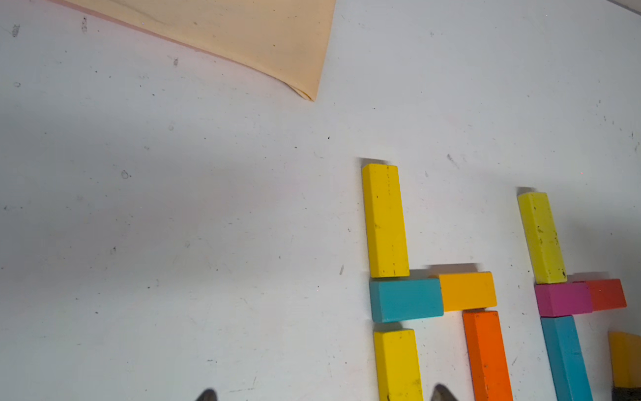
Q1. What's the camera depth reading for the red plank seen at (x=607, y=293), in meters? Digits only.
A1. 0.348

Q2. I need to know if the magenta plank seen at (x=562, y=298) is closer than 0.48 m to the camera. Yes or no?
A2. yes

Q3. please estimate depth for the pale yellow plank seen at (x=540, y=236)
(Unit: meters) Digits only.
A3. 0.337

Q4. depth from camera for the teal upright plank seen at (x=568, y=368)
(Unit: meters) Digits only.
A4. 0.303

Q5. Which one's nearer, pixel (x=625, y=357) or pixel (x=492, y=327)?
A5. pixel (x=492, y=327)

